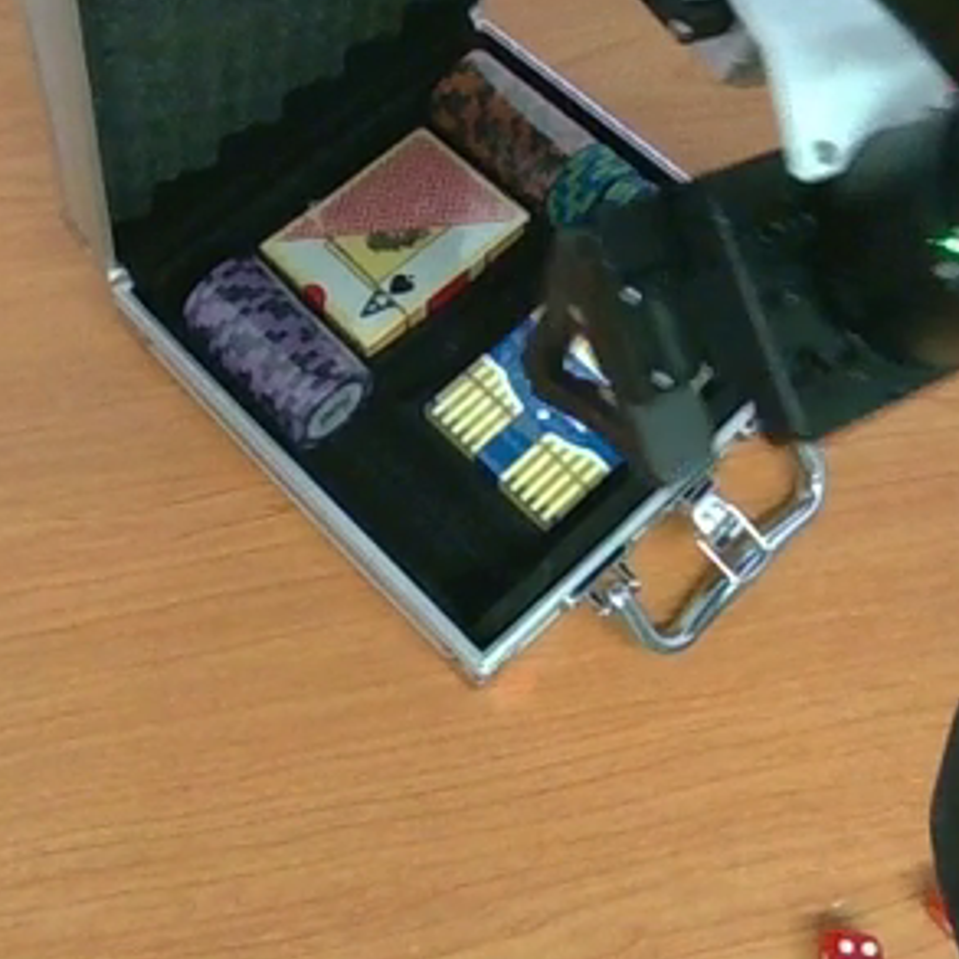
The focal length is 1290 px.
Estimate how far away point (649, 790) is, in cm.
43.4
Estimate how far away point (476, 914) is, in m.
0.416
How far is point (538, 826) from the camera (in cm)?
42.9
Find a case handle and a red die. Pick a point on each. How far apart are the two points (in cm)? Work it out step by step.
Case handle: pixel (741, 544), depth ≈ 46.5 cm
Red die: pixel (852, 957), depth ≈ 39.5 cm
Difference in the image plane ≈ 11.7 cm
Depth difference = 46.5 - 39.5 = 7.0 cm
Distance = √(difference in the image plane² + depth difference²) = √(11.7² + 7.0²) = 13.6 cm
